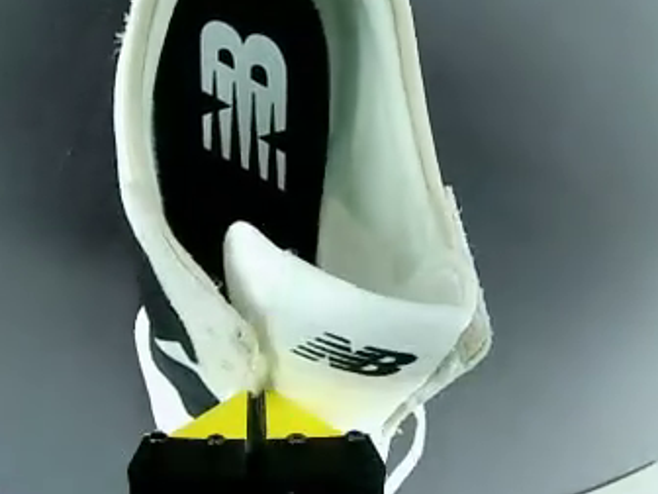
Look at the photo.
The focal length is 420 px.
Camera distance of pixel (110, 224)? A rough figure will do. approx. 17 centimeters
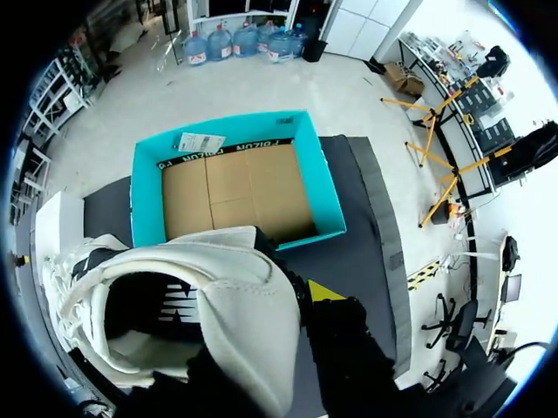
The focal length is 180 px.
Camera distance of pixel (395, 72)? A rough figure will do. approx. 173 centimeters
